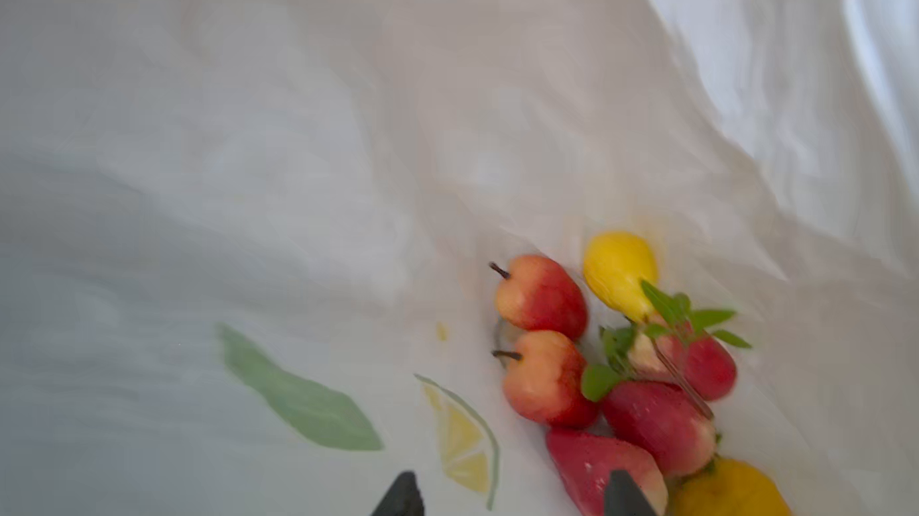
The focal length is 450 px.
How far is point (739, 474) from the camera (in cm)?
27.1
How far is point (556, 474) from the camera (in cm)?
28.8
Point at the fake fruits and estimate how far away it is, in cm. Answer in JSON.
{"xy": [654, 425], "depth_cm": 26.8}
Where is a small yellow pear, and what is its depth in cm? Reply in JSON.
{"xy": [620, 269], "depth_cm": 32.9}
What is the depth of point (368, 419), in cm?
27.8
